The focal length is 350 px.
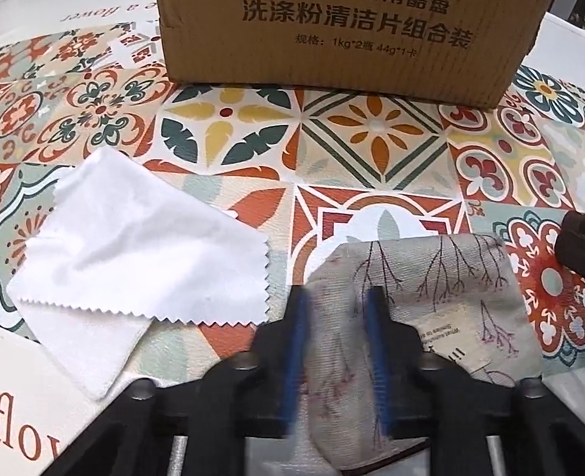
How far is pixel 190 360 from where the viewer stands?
0.401 ft

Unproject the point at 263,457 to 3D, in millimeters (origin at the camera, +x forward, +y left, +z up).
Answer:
(105, 13, -78)

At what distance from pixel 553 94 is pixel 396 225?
24.5 cm

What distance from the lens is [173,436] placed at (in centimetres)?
7.3

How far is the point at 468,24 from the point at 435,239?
13.1 cm

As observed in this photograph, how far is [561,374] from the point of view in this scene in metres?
0.12

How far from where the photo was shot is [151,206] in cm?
13.6

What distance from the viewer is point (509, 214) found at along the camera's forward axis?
162mm

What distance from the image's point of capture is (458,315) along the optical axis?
4.67 inches

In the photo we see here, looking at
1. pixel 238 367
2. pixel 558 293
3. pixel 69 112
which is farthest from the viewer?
pixel 69 112

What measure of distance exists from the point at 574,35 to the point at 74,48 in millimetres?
744

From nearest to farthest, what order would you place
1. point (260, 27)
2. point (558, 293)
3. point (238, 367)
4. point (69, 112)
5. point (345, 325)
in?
point (238, 367), point (345, 325), point (558, 293), point (260, 27), point (69, 112)

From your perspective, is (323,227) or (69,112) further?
(69,112)

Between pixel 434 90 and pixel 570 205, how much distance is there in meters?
0.12

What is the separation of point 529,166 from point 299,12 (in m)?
0.17

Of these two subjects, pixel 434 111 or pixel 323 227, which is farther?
pixel 434 111

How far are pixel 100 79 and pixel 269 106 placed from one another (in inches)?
5.51

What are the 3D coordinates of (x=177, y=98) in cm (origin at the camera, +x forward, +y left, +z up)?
(19.9, 7.5, 8.6)

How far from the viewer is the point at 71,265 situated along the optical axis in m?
0.13

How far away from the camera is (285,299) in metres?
0.14

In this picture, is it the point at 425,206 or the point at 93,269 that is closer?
the point at 93,269

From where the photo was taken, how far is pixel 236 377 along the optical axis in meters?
0.08

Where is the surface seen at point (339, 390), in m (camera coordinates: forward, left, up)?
(0.107, -0.014, -0.051)
